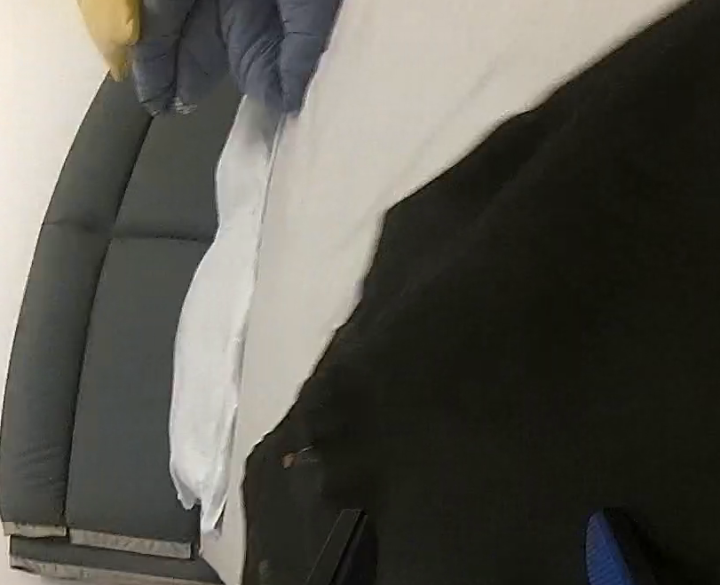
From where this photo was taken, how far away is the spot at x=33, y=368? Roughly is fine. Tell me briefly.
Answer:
160 centimetres, roughly.
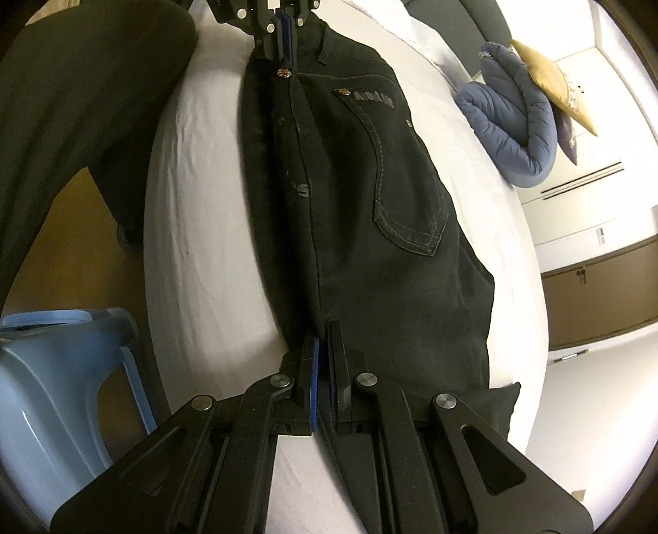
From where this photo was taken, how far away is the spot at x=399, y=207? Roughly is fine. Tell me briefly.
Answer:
18 centimetres, roughly.
